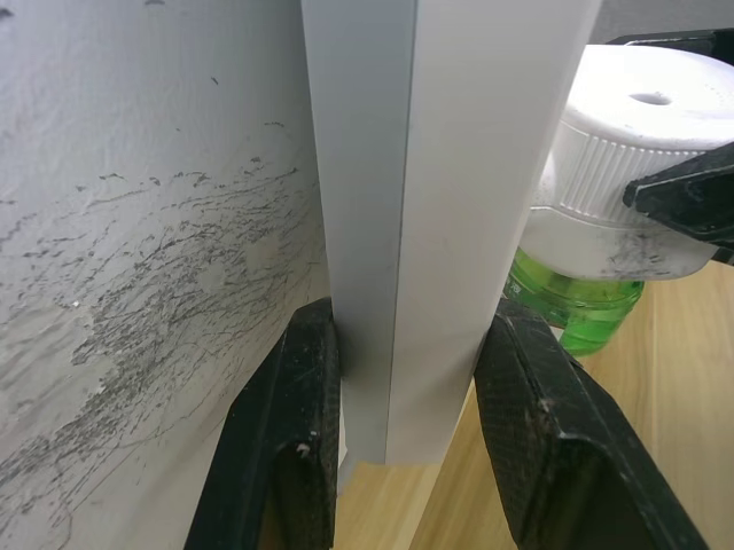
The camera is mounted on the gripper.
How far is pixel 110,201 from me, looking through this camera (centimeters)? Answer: Roughly 6.9cm from the viewpoint.
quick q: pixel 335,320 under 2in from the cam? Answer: nope
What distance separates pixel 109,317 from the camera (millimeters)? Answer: 78mm or so.
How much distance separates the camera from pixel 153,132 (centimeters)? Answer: I'd say 6.9cm.
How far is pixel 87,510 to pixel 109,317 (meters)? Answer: They're about 0.045m apart.
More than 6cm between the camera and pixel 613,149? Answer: yep
